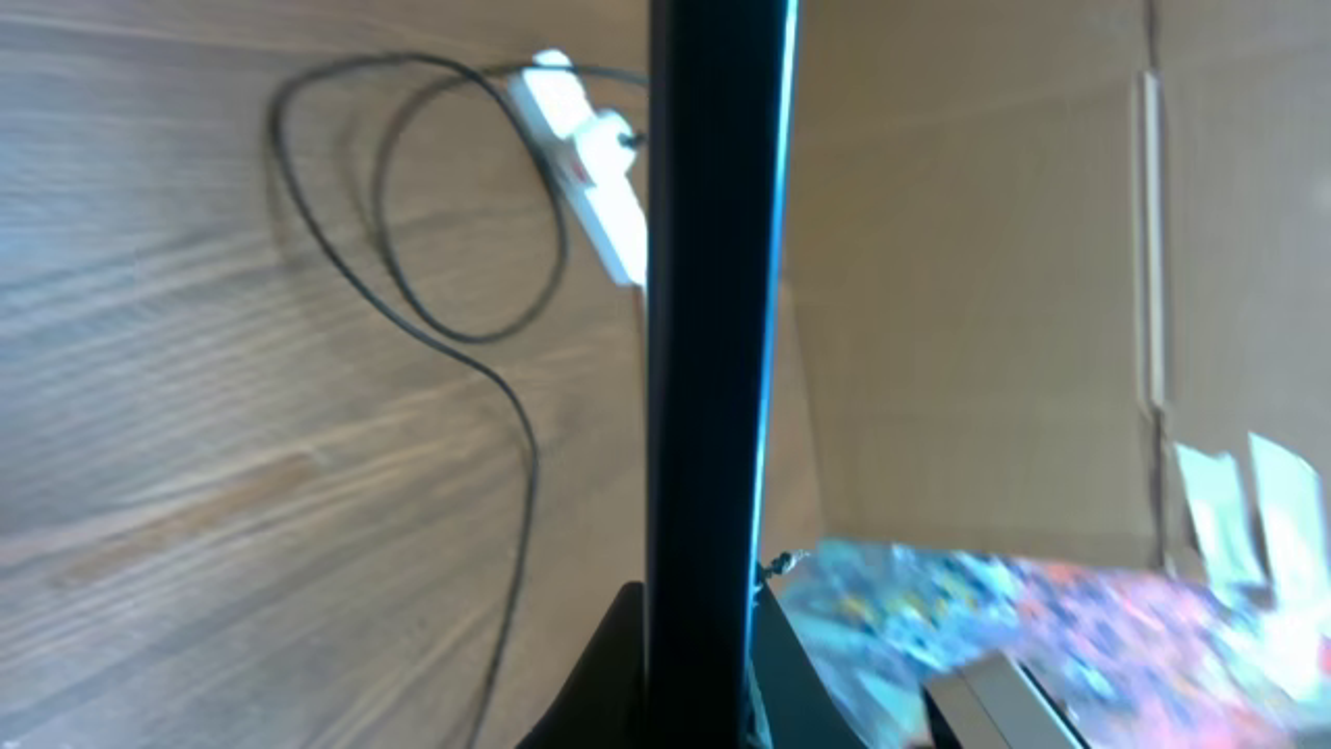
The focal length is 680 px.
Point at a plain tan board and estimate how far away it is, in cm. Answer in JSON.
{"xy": [963, 229], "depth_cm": 87.4}
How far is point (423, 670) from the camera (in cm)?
45.2
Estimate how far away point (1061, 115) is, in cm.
79.2
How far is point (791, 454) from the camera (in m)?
0.981
